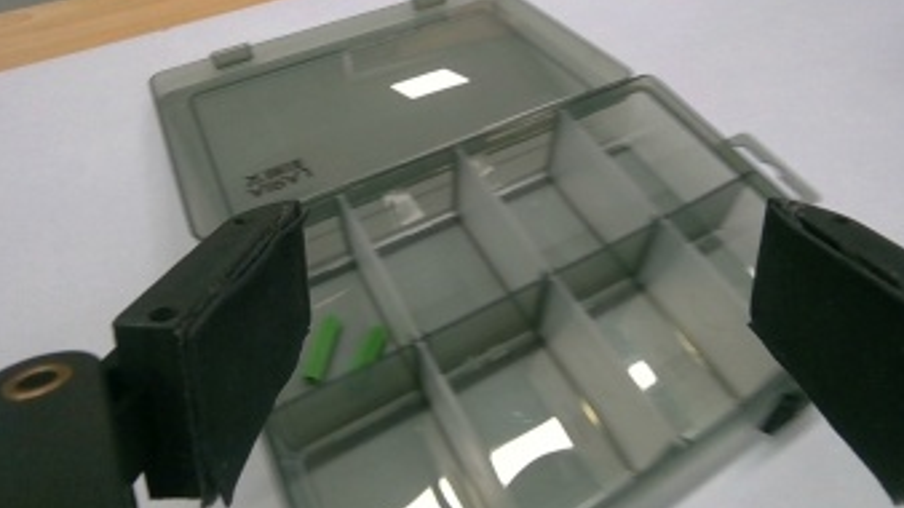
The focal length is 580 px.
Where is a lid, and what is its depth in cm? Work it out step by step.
Position in the image: (311, 108)
Endpoints: (171, 156), (558, 24)
Size in pixels = √((558 - 171)² + (156 - 24)²) = 409 px
Actual size ≈ 20.3 cm
Distance = focal length · actual size / size in pixels = 580 · 20.3 / 409 = 28.8 cm
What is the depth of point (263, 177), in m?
0.245
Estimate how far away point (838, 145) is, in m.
0.293
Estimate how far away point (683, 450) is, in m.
0.160
